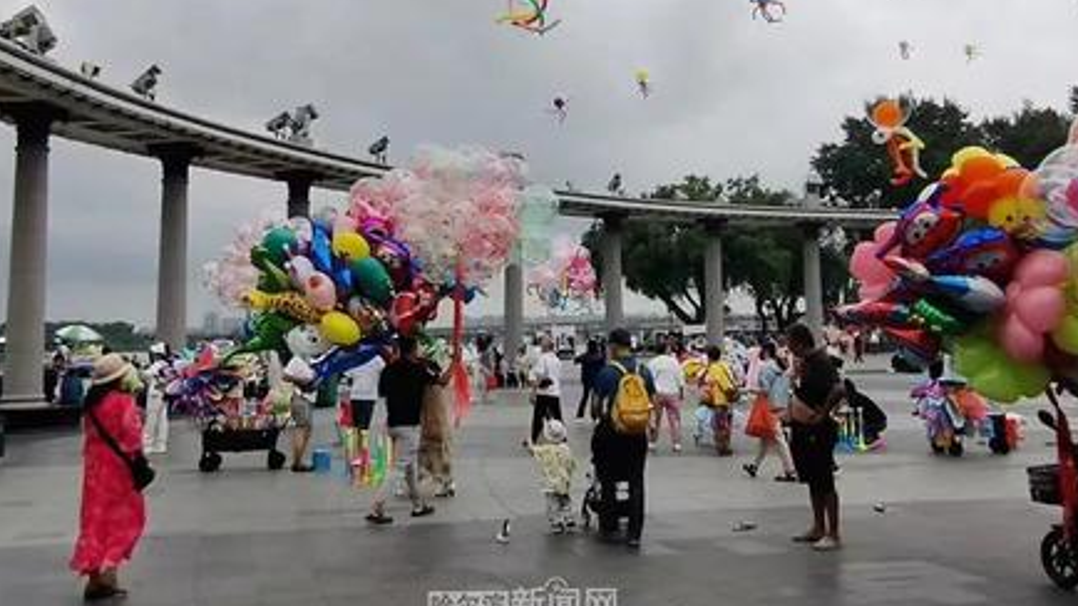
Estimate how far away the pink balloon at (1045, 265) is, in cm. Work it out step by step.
Opposite edges: (1015, 269), (1070, 266)
Actual span ~ 38.7 cm
Apparent span = sqrt((1070 - 1015)**2 + (269 - 266)**2) = 55 px
Focal length ~ 1060 px
Distance from the camera = focal length * actual span / apparent span = 1060 * 38.7 / 55 = 745.9 cm
